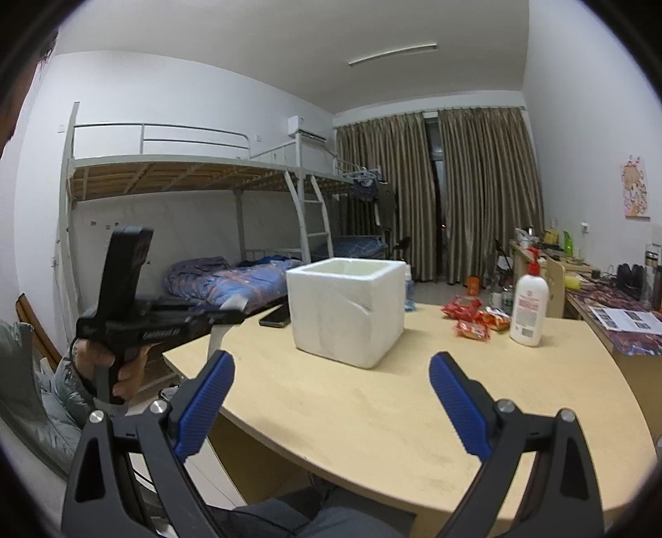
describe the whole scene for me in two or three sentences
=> it's a dorm-style room with a light wooden table in front, holding a white open box, a pump bottle and some red packets. behind it there's a raised bed frame with a ladder, bedding below, and long brownish curtains. a person on the left is holding a black gripper device, and two gripper fingers with blue pads show at the bottom.
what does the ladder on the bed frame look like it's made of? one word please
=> metal
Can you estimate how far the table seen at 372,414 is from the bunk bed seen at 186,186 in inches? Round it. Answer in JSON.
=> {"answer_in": 99}
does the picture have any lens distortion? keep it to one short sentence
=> yes, it has a wide fisheye look with dark, curved corners.
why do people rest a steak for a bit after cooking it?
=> so it stays juicier when cut
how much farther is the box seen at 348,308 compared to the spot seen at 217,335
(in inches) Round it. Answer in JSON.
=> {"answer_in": 6}
